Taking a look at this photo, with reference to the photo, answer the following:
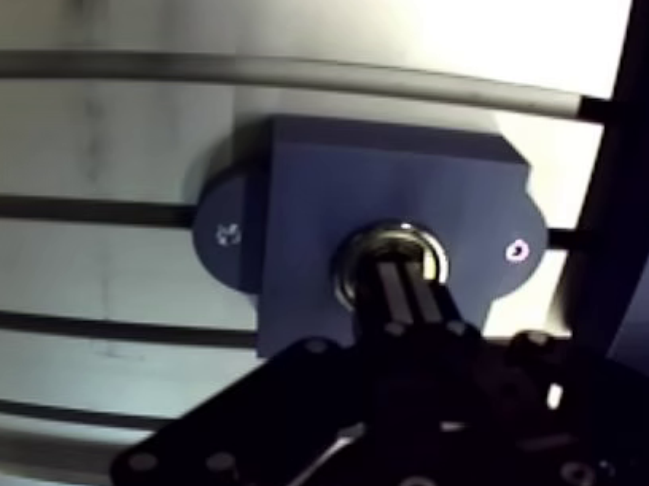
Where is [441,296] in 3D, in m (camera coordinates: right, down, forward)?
(0.032, 0.014, 0.163)

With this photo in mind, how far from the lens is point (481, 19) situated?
0.17 metres

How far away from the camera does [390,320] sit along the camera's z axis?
14.7 centimetres

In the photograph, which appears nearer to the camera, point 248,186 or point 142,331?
point 248,186

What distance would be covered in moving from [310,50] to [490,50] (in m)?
0.06

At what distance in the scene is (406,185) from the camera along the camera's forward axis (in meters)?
0.17

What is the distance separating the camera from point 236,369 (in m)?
0.23

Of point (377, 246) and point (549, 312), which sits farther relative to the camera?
point (549, 312)

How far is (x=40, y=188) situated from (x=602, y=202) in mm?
194

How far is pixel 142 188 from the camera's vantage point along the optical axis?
0.616ft

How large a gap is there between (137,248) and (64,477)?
0.12 metres

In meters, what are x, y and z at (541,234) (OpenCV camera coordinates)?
(0.071, -0.003, 0.190)

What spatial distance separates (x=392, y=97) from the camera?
0.593 ft

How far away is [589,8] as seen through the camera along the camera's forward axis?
0.554 ft

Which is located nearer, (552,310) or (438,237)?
(438,237)

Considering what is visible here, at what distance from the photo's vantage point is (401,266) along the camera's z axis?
0.17 metres

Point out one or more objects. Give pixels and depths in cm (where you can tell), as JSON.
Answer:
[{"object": "blue-grey flanged plastic housing", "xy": [374, 178], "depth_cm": 16.6}, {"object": "shiny steel ring bearing", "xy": [387, 237]}]
